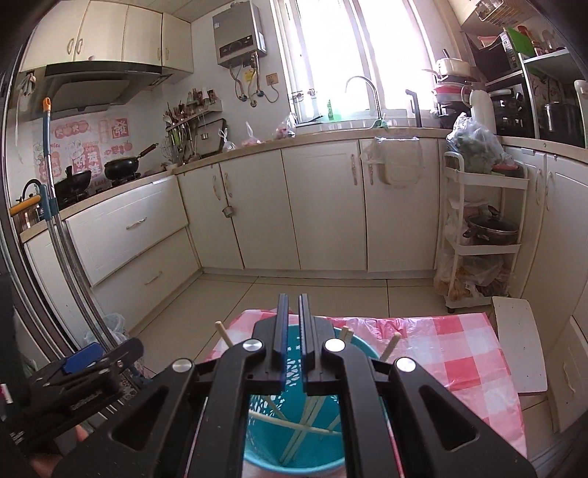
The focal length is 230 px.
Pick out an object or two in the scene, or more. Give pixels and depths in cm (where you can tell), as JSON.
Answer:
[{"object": "white board", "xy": [518, 349]}, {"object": "holder", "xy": [294, 441], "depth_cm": 17.0}, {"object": "white cart", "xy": [481, 228], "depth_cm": 66.4}]

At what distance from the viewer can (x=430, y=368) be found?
25.6cm

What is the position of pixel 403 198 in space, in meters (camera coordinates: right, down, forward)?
(0.500, -0.219, 0.931)

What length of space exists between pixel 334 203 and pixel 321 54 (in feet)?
3.90

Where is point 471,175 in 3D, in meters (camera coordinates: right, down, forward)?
(0.617, -0.245, 0.579)

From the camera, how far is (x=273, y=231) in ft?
4.01

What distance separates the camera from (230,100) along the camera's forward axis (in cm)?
144.5

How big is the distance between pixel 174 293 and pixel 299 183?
102.6cm

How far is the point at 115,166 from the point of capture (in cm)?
102.1

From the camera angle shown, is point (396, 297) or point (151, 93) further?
point (151, 93)

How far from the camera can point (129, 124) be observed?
128.2 centimetres

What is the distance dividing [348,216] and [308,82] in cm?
107.6

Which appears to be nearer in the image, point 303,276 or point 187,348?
point 187,348

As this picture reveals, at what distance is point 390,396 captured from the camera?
63 mm

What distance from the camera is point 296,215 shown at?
44.93 inches

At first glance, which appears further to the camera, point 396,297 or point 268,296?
point 268,296

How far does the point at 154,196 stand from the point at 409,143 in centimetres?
128.3

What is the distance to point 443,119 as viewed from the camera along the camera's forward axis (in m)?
1.00
